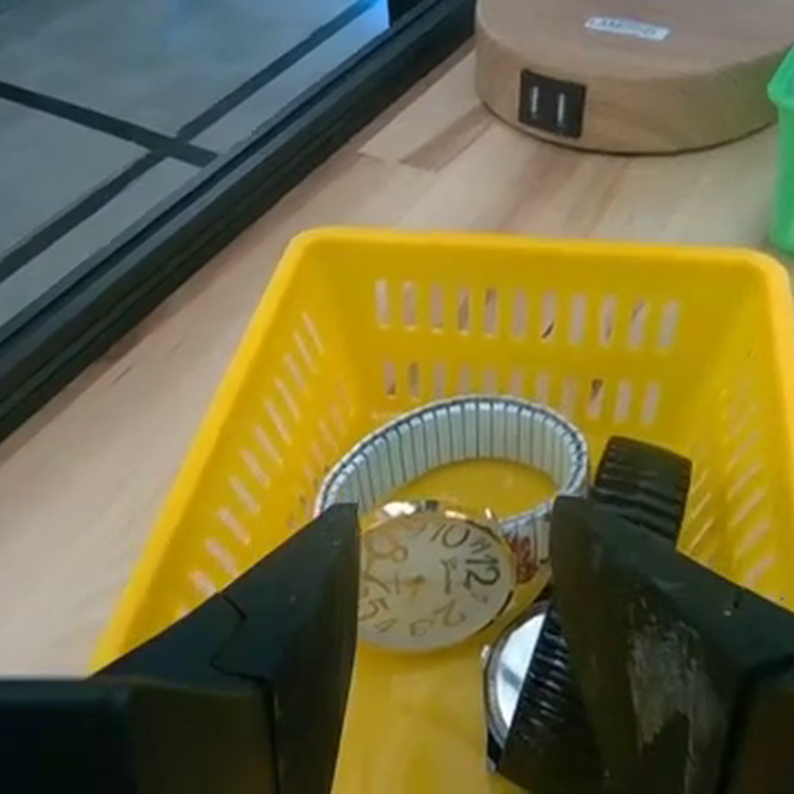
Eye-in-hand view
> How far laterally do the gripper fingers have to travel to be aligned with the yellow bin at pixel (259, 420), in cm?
4.0 left
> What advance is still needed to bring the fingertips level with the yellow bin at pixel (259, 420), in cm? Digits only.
4.9
